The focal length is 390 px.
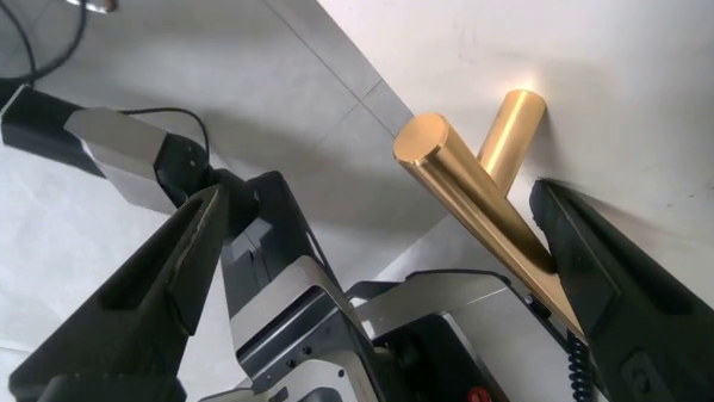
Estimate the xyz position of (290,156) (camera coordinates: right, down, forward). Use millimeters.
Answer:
(-120, -79, 701)

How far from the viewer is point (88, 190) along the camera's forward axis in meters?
0.584

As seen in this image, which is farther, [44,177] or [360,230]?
[360,230]

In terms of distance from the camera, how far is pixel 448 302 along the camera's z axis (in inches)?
21.57

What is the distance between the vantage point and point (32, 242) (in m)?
0.592

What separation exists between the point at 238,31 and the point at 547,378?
59.9cm

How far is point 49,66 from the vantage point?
1.701 feet

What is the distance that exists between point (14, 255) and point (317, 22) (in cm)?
58.6

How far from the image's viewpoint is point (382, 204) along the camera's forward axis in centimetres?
82.7

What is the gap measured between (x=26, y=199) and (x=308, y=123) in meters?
0.433

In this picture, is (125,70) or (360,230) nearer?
(125,70)

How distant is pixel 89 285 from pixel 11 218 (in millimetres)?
162

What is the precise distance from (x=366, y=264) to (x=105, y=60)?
63.4 cm

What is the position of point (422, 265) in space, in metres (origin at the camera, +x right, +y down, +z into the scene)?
(0.146, 0.145, 0.884)

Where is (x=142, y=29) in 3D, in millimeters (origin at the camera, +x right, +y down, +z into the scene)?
(-291, -233, 524)

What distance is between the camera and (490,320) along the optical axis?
0.514 metres

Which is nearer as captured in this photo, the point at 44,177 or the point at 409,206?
the point at 44,177

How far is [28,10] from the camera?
48.0cm

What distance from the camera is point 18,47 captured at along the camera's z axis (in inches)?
19.67

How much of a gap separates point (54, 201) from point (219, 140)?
0.841 ft

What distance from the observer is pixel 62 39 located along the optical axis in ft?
1.661
